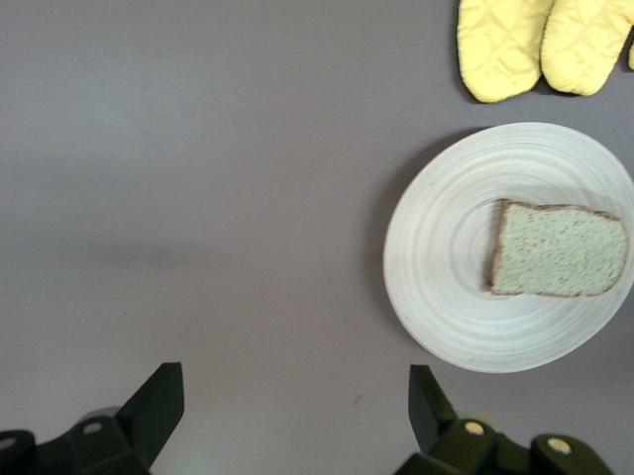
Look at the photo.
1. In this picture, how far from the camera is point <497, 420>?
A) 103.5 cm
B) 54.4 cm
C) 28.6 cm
B
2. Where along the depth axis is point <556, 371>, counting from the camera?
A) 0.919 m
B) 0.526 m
B
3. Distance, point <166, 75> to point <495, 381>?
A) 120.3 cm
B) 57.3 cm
B
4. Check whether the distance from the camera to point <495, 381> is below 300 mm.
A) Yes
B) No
B
